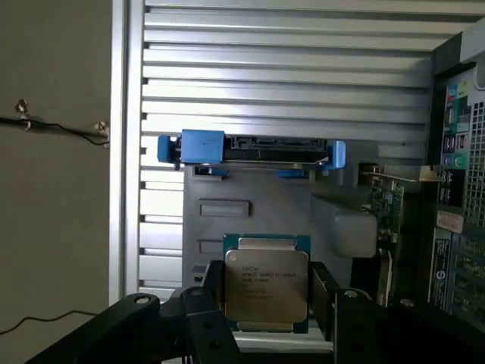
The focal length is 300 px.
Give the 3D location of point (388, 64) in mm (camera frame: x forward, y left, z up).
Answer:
(323, -160, 133)

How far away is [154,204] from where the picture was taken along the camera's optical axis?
0.34 meters

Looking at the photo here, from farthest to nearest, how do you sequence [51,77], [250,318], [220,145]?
[51,77] → [220,145] → [250,318]

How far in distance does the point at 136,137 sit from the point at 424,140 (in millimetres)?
323

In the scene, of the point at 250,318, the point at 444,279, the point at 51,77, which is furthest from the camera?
the point at 51,77

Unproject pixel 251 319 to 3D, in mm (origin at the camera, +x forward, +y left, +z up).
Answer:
(137, -5, -62)

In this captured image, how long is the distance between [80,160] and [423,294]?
118.3 cm

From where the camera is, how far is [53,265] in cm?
118.3

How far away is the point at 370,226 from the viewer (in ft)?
0.64

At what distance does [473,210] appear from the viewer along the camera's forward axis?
264 mm

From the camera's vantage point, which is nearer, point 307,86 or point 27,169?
point 307,86

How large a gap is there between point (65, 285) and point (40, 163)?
1.628ft

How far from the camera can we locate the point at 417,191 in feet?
1.06

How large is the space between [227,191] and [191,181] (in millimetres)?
42

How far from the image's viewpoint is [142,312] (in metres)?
0.09

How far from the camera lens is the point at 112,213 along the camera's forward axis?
341mm

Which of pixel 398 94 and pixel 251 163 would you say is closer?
pixel 251 163

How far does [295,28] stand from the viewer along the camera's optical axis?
324 mm

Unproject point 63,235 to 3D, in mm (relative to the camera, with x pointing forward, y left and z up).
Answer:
(1171, 708, -198)

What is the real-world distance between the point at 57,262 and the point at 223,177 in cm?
115.7

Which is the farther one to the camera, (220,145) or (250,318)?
(220,145)

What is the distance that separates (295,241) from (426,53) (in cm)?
29.9

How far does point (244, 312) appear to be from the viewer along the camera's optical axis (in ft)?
0.45
